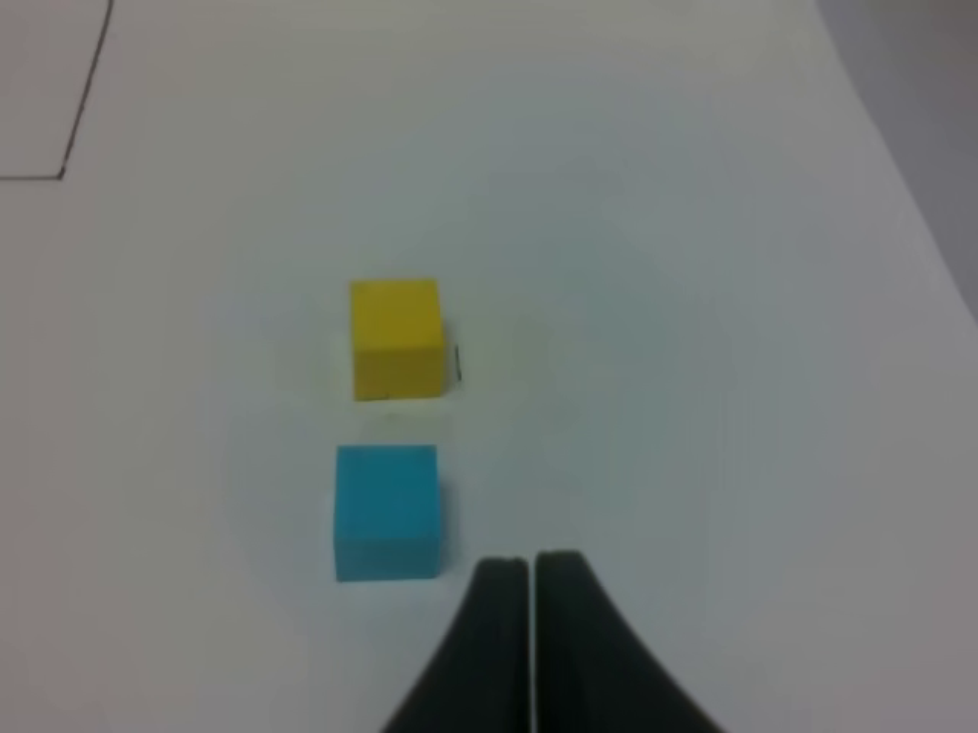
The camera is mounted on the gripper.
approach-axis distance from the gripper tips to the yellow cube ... 26.6 cm
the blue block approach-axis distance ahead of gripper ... 20.0 cm
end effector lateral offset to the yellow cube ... left: 4.0 cm
